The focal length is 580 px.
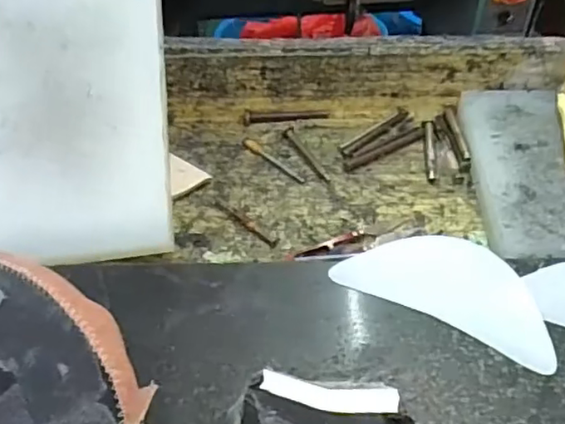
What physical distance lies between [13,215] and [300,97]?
283 millimetres

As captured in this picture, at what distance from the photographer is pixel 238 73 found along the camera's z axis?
1.837 ft

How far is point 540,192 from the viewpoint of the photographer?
1.506 feet

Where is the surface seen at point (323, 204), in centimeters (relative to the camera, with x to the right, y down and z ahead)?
(3.5, -0.7, 50.2)

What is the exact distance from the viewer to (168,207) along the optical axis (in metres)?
0.467

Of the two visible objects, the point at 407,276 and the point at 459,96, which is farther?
the point at 459,96

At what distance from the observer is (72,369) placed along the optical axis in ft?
1.092

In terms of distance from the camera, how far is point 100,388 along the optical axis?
12.84 inches

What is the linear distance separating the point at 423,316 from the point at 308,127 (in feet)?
0.823

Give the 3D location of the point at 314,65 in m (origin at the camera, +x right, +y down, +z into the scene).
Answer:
(0.030, -0.139, 0.555)

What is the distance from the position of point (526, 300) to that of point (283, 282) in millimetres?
164

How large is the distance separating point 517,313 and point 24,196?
0.370 meters

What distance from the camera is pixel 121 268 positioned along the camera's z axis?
423 millimetres

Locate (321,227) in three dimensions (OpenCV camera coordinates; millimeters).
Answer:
(33, 13, 485)

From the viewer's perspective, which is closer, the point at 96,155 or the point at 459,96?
the point at 96,155

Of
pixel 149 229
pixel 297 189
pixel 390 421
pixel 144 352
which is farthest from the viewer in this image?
pixel 297 189

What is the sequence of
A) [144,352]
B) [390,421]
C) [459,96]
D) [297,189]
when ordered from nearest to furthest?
[390,421] < [144,352] < [297,189] < [459,96]

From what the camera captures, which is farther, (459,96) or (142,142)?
(459,96)

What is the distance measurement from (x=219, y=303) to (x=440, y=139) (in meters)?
0.279

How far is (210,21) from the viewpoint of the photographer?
183.5 centimetres

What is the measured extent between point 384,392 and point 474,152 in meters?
0.268

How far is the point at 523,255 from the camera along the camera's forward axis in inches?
16.59

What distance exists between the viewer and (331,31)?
176.5cm
